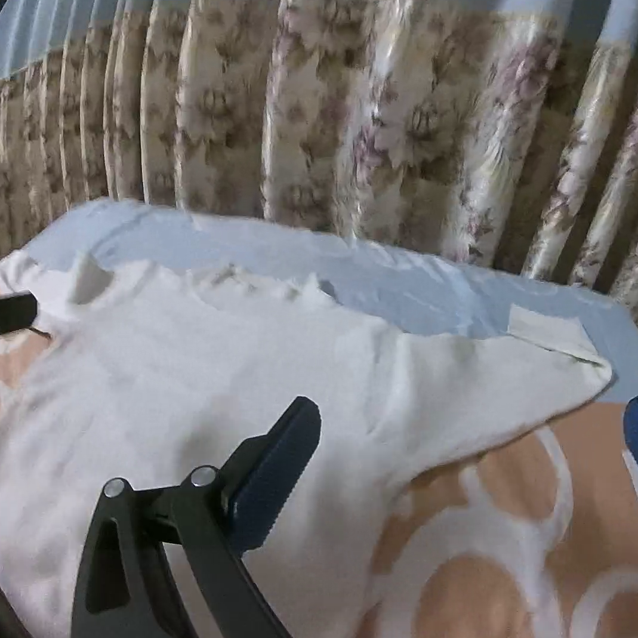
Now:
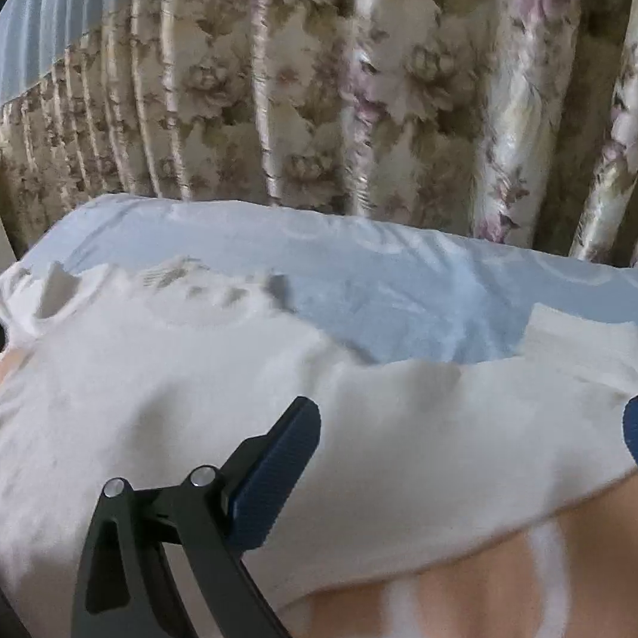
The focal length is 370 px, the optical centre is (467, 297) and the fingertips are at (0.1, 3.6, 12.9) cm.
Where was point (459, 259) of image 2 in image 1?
[454, 276]
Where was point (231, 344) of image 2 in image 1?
[302, 327]
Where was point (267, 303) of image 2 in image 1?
[326, 299]
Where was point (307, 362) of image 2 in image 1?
[374, 338]
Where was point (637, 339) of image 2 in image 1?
[581, 328]
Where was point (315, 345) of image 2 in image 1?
[378, 326]
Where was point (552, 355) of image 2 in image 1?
[529, 335]
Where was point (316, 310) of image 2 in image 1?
[360, 306]
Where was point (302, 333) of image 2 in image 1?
[364, 320]
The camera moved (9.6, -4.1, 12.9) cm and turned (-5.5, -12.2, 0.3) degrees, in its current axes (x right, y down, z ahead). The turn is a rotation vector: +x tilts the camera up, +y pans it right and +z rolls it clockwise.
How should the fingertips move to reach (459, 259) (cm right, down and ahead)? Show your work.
In image 1: (454, 276)
Lens distortion: small
With the camera's turn undone = (454, 276) rotated by (5.5, 12.2, -0.3) degrees = (534, 239)
Shift in x = 534 - 459 = 75 px
Pixels from centre = 534 - 467 = 67 px
Depth = (focal length * move right - pixels from centre * move ahead) / shift = (370 * 9.6 - 67 * 12.9) / 75 = (3552 - 864.3) / 75 = 2687.7 / 75 = 35.8 cm
Right of the camera = (x - centre x) * depth / focal length = (459 - 467) * 35.8 / 370 = -0.8 cm
Down from the camera = (y - centre y) * depth / focal length = (259 - 297) * 35.8 / 370 = -3.7 cm
Offset = (right, down, depth) - fingertips = (-0.8, -3.7, 35.8) - (0.1, 3.6, 12.9) = (-0.9, -7.3, 22.9) cm
Is that point where the fingertips would close? no
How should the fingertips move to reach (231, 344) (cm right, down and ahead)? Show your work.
In image 1: (302, 327)
Lens distortion: too large to triangulate
Depth ≈ 24.4 cm
Right of the camera ≈ -18.4 cm
Down from the camera ≈ 3.6 cm
Offset = (right, down, depth) - fingertips = (-18.4, 3.6, 24.4) - (0.1, 3.6, 12.9) = (-18.5, 0.0, 11.5) cm
Is that point where the fingertips would close? no
